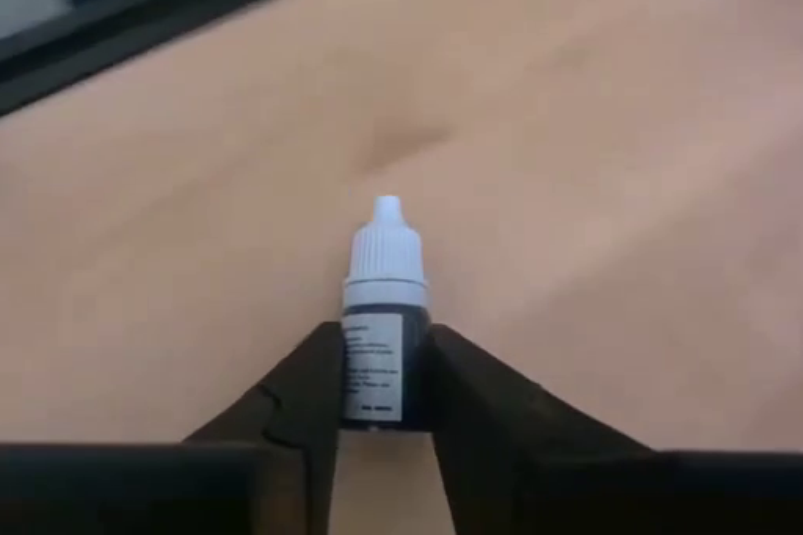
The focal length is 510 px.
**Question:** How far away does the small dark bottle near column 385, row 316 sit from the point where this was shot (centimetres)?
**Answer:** About 9.2 centimetres from the camera.

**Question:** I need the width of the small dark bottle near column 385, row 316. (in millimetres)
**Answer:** Around 15 millimetres across.

